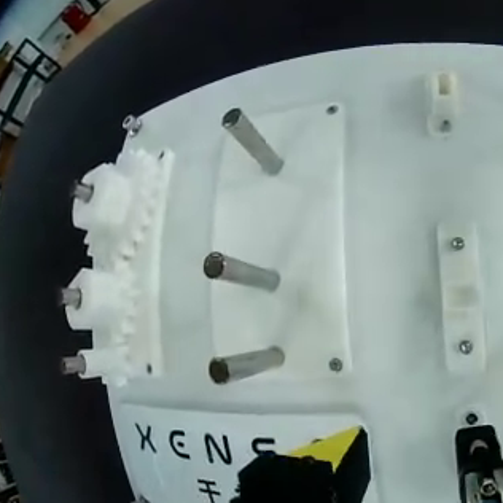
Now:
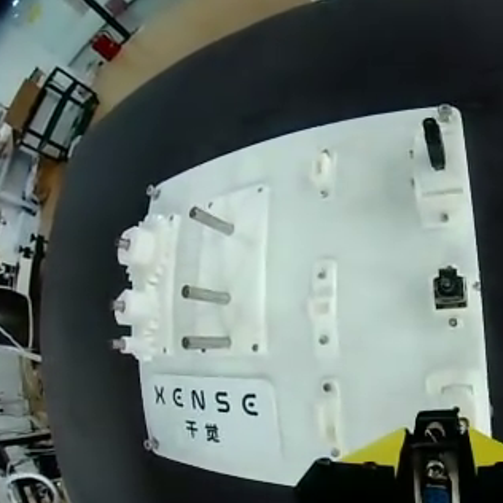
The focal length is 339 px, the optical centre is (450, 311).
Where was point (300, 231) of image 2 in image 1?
[405, 177]
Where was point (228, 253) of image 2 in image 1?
[272, 206]
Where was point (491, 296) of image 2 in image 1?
out of view
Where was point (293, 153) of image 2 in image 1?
[380, 72]
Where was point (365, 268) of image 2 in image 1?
out of view
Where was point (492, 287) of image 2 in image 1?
out of view
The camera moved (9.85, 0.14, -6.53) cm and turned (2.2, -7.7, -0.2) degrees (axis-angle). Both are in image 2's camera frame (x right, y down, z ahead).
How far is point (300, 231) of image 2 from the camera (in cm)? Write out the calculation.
Match in image 1: (405, 177)
Lens distortion: too large to triangulate
Depth ≈ 20.2 cm
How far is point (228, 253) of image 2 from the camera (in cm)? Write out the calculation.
Match in image 1: (272, 206)
Lens distortion: too large to triangulate
Depth ≈ 19.7 cm
